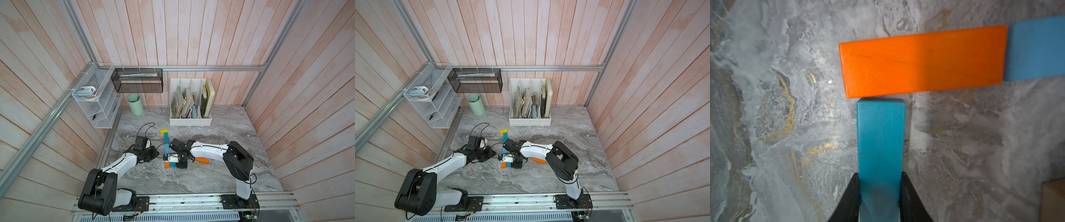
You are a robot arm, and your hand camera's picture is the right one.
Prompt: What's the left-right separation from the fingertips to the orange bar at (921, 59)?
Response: 2 centimeters right

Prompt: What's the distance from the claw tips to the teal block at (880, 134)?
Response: 4 centimeters

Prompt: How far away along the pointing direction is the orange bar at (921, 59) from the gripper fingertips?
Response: 1 centimeter

